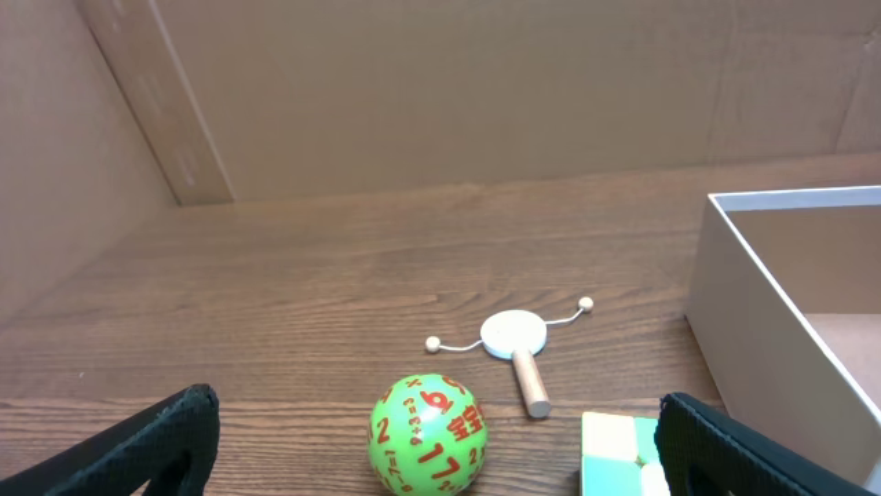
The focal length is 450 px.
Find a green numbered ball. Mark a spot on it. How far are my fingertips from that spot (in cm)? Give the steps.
Where the fingertips would meet: at (437, 407), depth ≈ 9.5 cm
Green numbered ball: at (427, 433), depth ≈ 21.7 cm
Ahead = object depth - fingertip depth = 21.7 - 9.5 = 12.2 cm
Right of the fingertips ≈ -0.6 cm
Down from the fingertips ≈ 5.6 cm
Straight-line distance = √(ahead² + right² + down²) = √(12.2² + (-0.6)² + 5.6²) = 13.4 cm
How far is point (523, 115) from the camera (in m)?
0.557
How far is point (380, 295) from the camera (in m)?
0.423
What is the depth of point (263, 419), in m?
0.314
